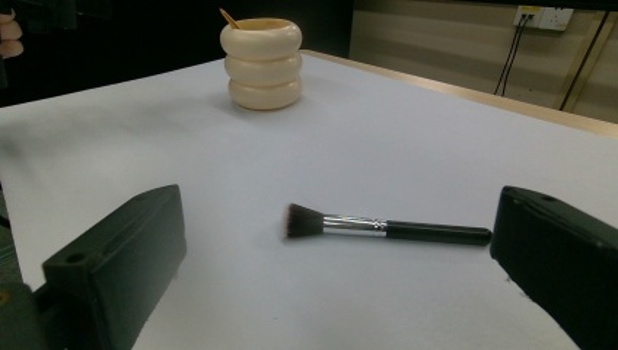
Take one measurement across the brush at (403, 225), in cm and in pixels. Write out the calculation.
True size ≈ 14.4 cm
Edge pixels: (287, 220), (486, 229)
Size in pixels = √((486 − 287)² + (229 − 220)²) = 199 px
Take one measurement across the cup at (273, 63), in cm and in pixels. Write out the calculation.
True size ≈ 9.6 cm
Edge pixels: (225, 63), (300, 63)
Size in pixels = 300 − 225 = 75 px
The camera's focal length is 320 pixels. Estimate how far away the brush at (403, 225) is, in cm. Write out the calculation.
Distance from the camera = focal length × true size / size in pixels = 320 × 14.4 / 199 = 23.2 cm
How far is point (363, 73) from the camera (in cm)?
54.0
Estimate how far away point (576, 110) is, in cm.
124.4
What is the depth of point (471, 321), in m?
0.180
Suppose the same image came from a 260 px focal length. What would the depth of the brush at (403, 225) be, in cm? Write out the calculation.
Distance from the camera = focal length × true size / size in pixels = 260 × 14.4 / 199 = 18.8 cm
